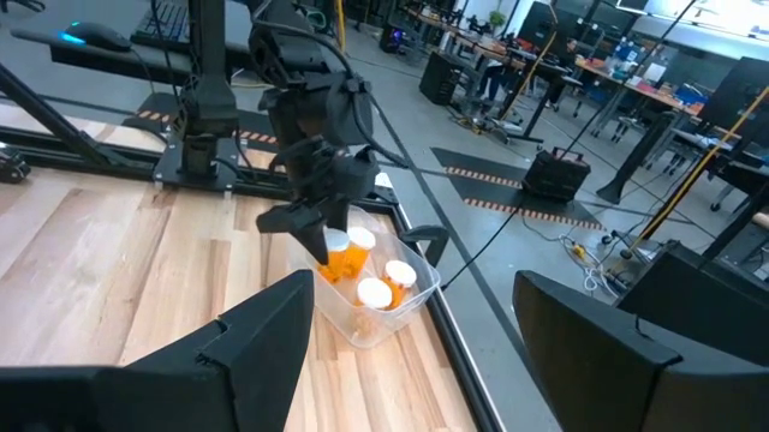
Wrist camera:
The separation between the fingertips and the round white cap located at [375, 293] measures 393 millimeters.
